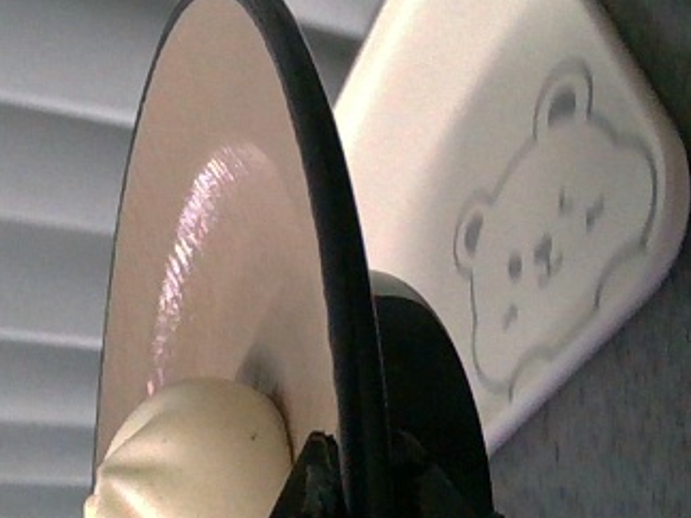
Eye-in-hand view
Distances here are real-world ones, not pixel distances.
Distance of the point at (657,217) relative to the point at (589,208)?
Answer:
1.4 inches
Which one is less deep in the scene, the point at (266,489) or the point at (589,208)?
Answer:
the point at (266,489)
What is the Euclidean distance between the point at (142,150) and the point at (469,437)?
Answer:
5.6 inches
